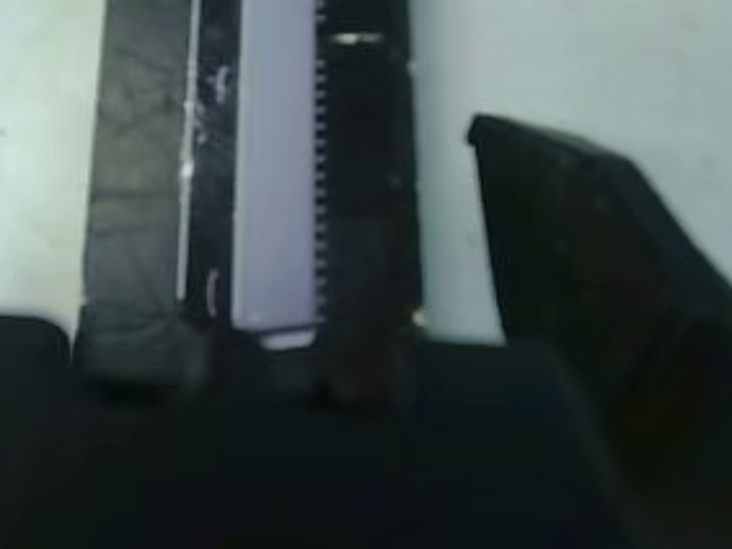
Input: Can you tell if the spot at pixel <409, 156> is more than 7cm away from the camera? (yes/no)
Output: Yes.
Input: Can you tell if the spot at pixel <262, 14> is more than 30cm away from the camera? (yes/no)
Output: No.
Input: Can you tell if the spot at pixel <265, 99> is more than 30cm away from the camera? (yes/no)
Output: No.
Input: Can you tell if the spot at pixel <505, 32> is more than 33cm away from the camera? (yes/no)
Output: No.
Input: Can you tell if the spot at pixel <353, 192> is more than 8cm away from the camera? (yes/no)
Output: Yes.
Input: Can you tell if the spot at pixel <115, 130> is more than 20cm away from the camera? (yes/no)
Output: No.
Input: At what distance from the camera does the spot at pixel <603, 45> appear?
Output: It's roughly 16.7cm from the lens.
Input: Find the distance between the spot at pixel <265, 99> and the spot at pixel <353, 192>.
Output: The distance is about 2.2cm.
